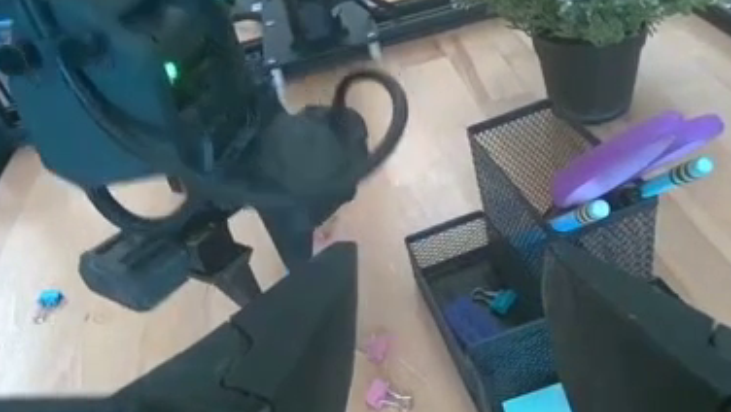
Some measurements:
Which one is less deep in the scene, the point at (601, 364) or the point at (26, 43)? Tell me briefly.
Should be the point at (601, 364).
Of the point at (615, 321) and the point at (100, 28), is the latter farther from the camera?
yep
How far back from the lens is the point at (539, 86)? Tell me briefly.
55.3cm or so.
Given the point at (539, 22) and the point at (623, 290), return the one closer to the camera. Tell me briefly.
The point at (623, 290), by the look of it.
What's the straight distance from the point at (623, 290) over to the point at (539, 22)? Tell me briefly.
That's roughly 37.3cm.
